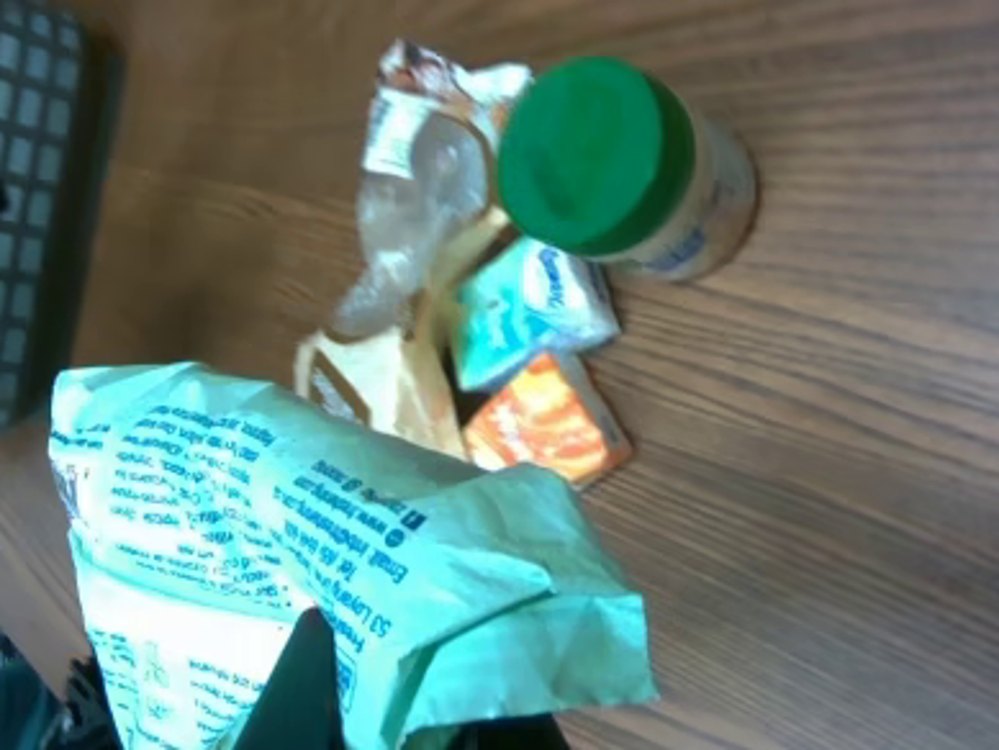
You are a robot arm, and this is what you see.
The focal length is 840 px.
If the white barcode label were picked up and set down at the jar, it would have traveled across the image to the right.
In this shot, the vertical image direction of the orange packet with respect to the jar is down.
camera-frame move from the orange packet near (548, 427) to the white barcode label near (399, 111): 6cm to the left, 14cm up and 4cm forward
